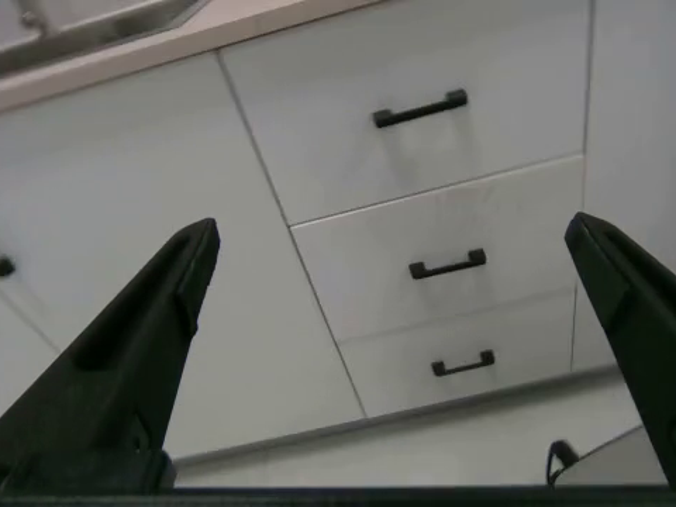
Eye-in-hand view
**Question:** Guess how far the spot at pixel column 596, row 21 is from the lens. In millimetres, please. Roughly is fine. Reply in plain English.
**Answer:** 462 millimeters from the camera.

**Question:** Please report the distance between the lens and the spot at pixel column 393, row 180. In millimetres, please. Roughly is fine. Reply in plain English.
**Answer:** About 558 millimeters.

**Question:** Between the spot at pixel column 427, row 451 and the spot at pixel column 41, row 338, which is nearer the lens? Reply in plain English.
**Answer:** The spot at pixel column 41, row 338 is closer to the camera.

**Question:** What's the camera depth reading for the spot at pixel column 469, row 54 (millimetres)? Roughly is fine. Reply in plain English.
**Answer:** Around 479 millimeters.

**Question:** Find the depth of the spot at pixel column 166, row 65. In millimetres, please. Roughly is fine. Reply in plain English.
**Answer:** Depth: 483 millimeters.

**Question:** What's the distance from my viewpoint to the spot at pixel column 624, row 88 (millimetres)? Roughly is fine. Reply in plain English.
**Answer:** It's roughly 503 millimeters from the lens.

